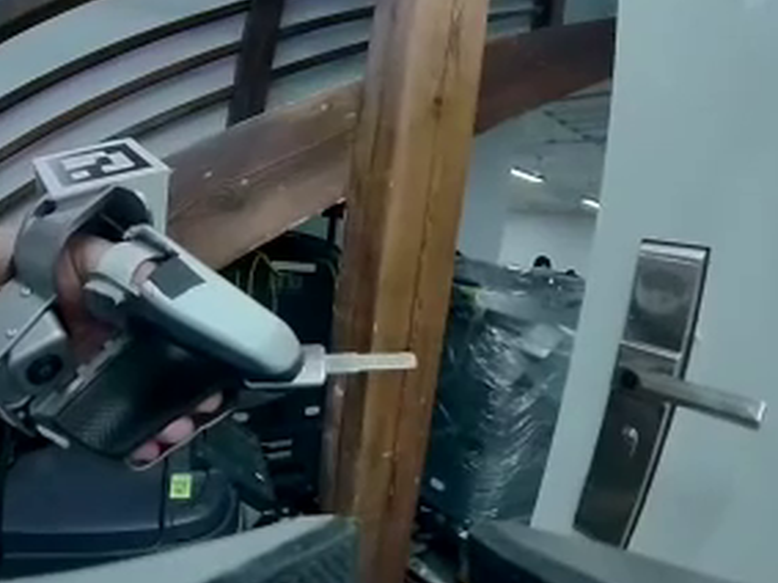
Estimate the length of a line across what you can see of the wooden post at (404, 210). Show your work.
Physical span ≈ 18.0 cm
Edge pixels: (351, 203), (457, 218)
Span in pixels = √((457 - 351)² + (218 - 203)²) = 107 px
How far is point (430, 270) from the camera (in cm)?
68.7
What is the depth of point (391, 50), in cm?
61.2
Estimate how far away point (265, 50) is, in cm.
162.7
